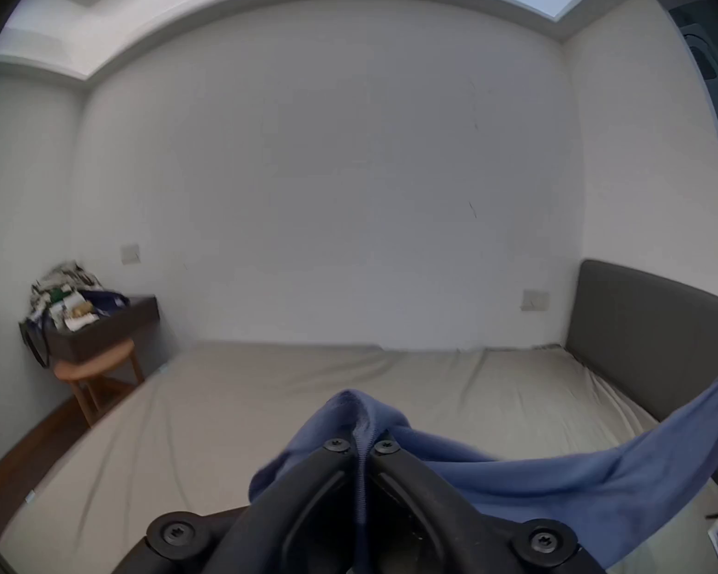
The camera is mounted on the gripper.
Where along the depth axis is the spot at pixel (163, 482), counting from the camera? Roughly is fine.
about 0.39 meters
How far into the scene is the spot at pixel (479, 320), counting from the camera? Roughly is fine.
about 1.15 meters
depth of the spot at pixel (220, 278)
Roughly is fine.
about 1.15 meters
Depth check: which is nearer the camera, the spot at pixel (216, 416) or the spot at pixel (372, 337)?
the spot at pixel (216, 416)
what is distance of the spot at pixel (507, 357) to the camera
Roughly is fine.
about 1.07 meters
